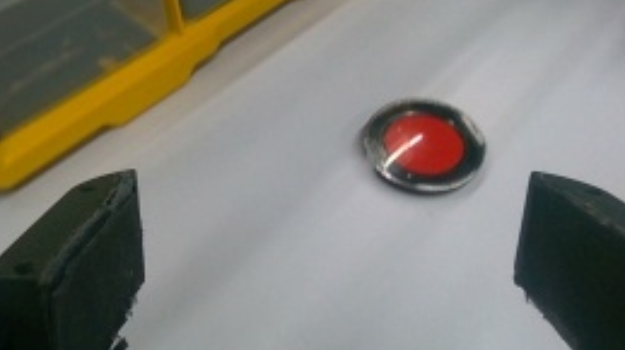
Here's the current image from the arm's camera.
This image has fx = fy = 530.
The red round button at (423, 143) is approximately 4.1 cm in width.
